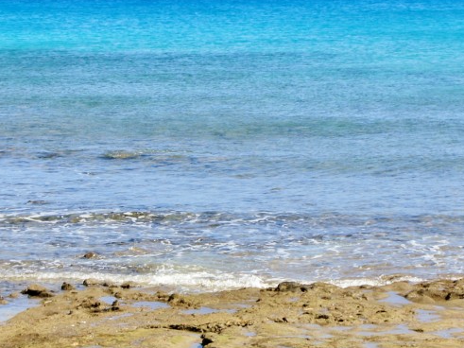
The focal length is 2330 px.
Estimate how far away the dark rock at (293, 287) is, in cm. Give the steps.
Edge pixels: (275, 286), (309, 286)
True span ≈ 33.1 cm
Span in the image = 309 − 275 = 34 px
Depth = focal length × true span / span in the image = 2330 × 33.1 / 34 = 2268.3 cm
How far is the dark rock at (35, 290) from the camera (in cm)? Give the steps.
Edge pixels: (22, 291), (53, 293)
True span ≈ 31.3 cm
Span in the image = √((53 − 22)² + (293 − 291)²) = 31 px
Depth = focal length × true span / span in the image = 2330 × 31.3 / 31 = 2352.5 cm
